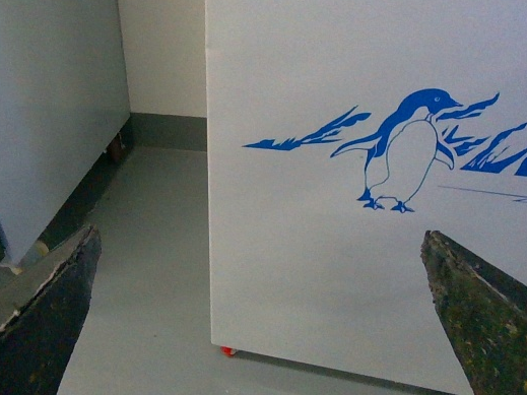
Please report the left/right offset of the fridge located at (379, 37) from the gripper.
11.2 centimeters right
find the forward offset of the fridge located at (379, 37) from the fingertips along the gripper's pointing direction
about 24.1 centimeters
